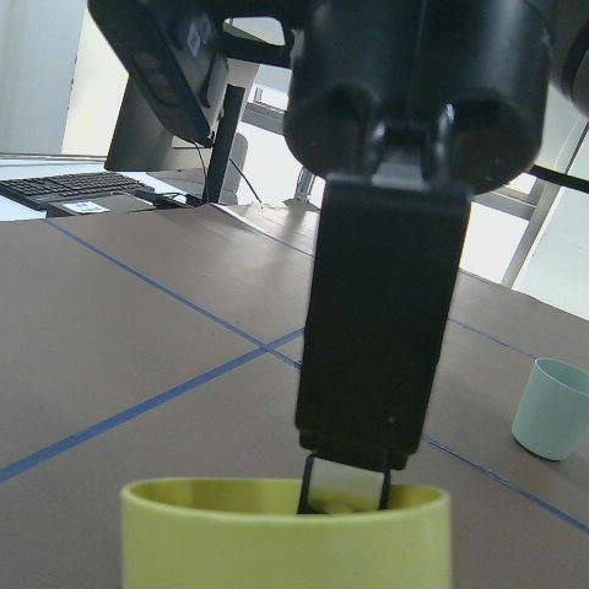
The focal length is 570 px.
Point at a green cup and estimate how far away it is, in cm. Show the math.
Location: (566, 399)
Opposite edges: (546, 458), (579, 368)
Apparent span = sqrt((579 - 546)^2 + (458 - 368)^2) = 96 px
True span: about 10.1 cm
Distance from the camera = focal length * true span / apparent span = 570 * 10.1 / 96 = 60.0 cm
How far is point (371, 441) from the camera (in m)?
0.13
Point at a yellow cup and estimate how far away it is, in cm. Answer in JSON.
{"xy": [194, 533], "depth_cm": 11.1}
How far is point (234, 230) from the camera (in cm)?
104.1
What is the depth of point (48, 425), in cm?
42.4
